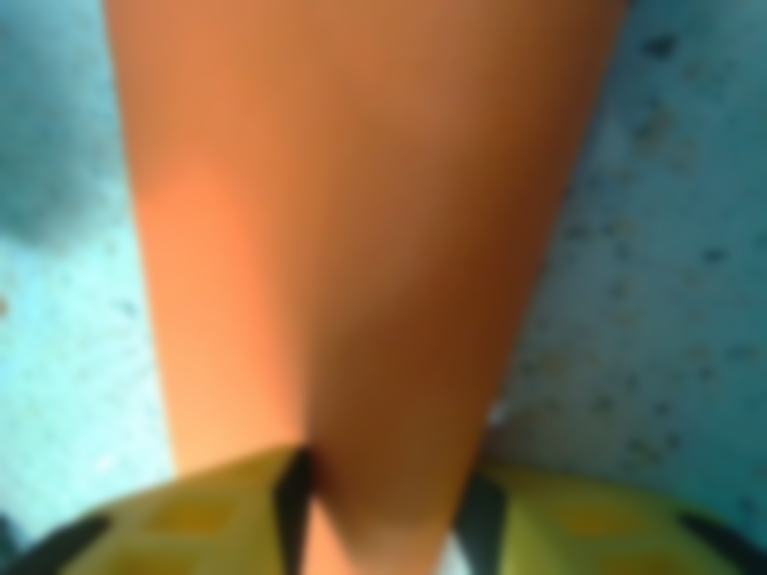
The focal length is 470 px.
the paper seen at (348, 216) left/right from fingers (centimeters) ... 0.7 to the left
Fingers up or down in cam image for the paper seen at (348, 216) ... up
